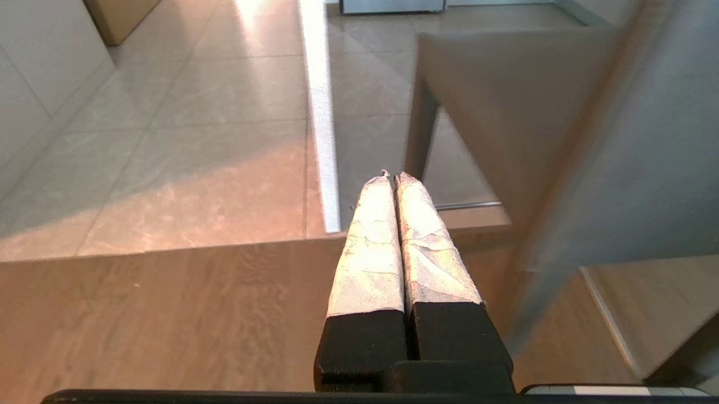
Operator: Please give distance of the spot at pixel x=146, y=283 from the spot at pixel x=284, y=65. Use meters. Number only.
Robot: 1.205
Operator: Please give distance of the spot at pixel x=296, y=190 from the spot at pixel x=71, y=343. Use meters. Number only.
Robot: 0.665
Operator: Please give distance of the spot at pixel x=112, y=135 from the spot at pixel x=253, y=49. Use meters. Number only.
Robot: 0.835
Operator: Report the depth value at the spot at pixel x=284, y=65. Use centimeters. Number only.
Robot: 173.2
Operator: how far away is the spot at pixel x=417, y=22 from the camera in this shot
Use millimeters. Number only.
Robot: 2137
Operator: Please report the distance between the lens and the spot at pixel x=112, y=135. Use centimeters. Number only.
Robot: 134.8
